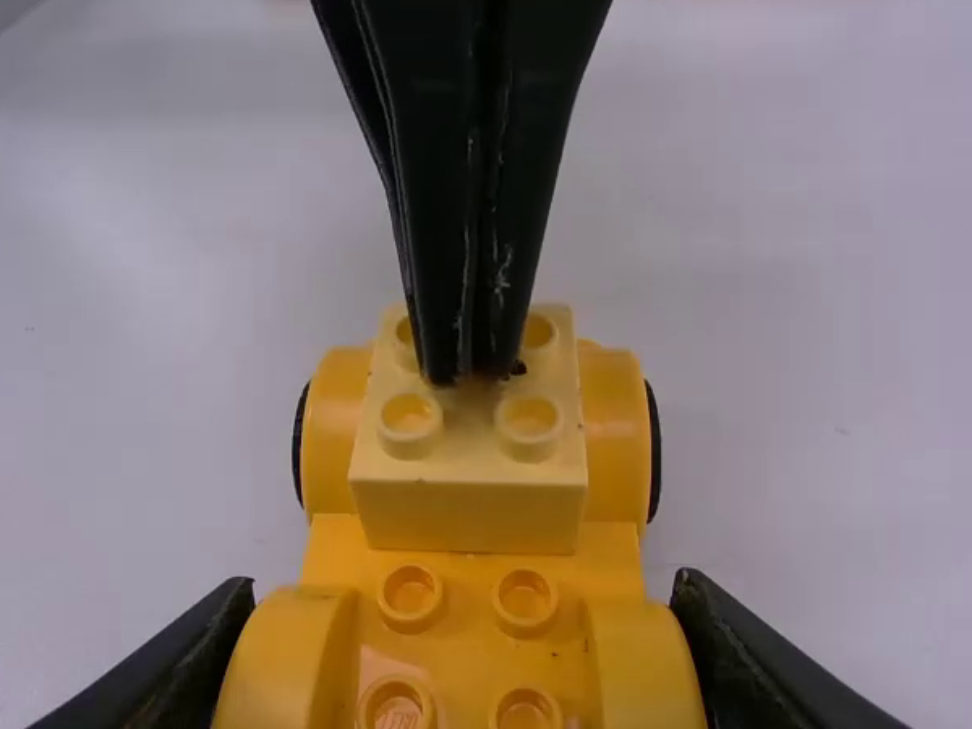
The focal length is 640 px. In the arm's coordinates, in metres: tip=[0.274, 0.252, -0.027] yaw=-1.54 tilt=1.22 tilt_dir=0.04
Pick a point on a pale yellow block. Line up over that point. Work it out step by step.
Pale yellow block: at (467, 514)
Where the gripper would land: (465, 611)
Error right in the image ≈ 0.001 m
Error up in the image ≈ 0.007 m
Image right, in the arm's axes = (cos(yaw), sin(yaw)) = (cos(-1.54), sin(-1.54)) = (0.031, -1.000)
Image up, in the arm's axes = (-sin(yaw), cos(yaw)) = (1.000, 0.031)
Move = error right × image right + error up × image up = 0.001 × (0.031, -1.000) + 0.007 × (1.000, 0.031) = (0.007, -0.001) m
Target = tip + move = (0.274, 0.252) + (0.007, -0.001) = (0.281, 0.251) m
Distance to move = √(0.007² + (-0.001)²) = 0.007 m
Lined up already (within 0.02 m)? 0.007 < 0.02, so yes
